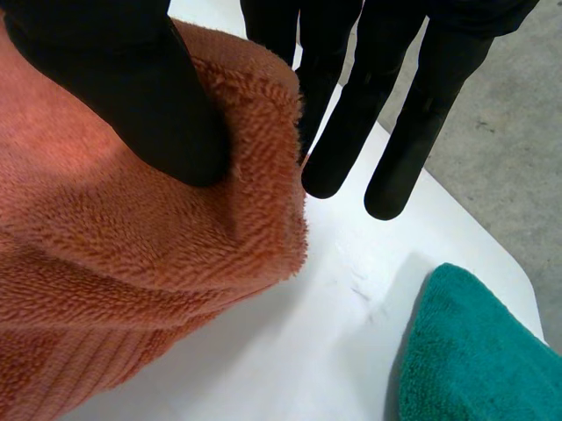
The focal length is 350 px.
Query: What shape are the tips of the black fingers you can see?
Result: Rounded
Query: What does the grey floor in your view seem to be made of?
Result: It seems to be made of concrete.
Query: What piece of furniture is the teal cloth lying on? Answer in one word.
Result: Table
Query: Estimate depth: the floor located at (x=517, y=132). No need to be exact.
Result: approximately 50 cm
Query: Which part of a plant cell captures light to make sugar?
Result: The chloroplast
